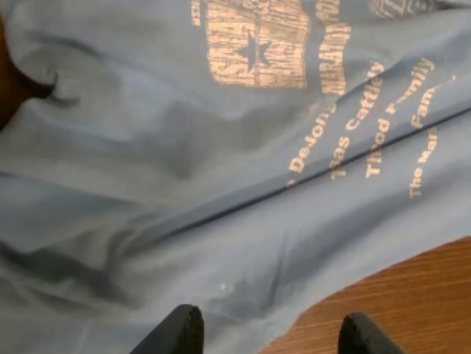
The separation between the fingertips and the grey garment at column 366, row 84 measures 0.182 m.
